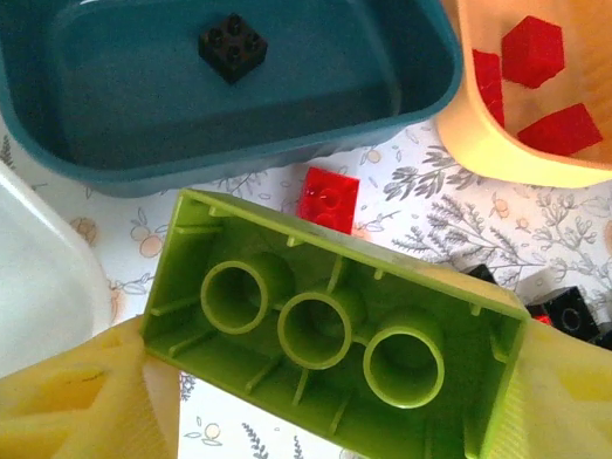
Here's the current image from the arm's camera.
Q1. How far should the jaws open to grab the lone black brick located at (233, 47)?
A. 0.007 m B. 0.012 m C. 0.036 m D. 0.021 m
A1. C

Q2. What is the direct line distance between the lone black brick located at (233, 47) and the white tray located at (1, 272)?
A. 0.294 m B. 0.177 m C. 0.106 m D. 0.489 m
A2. B

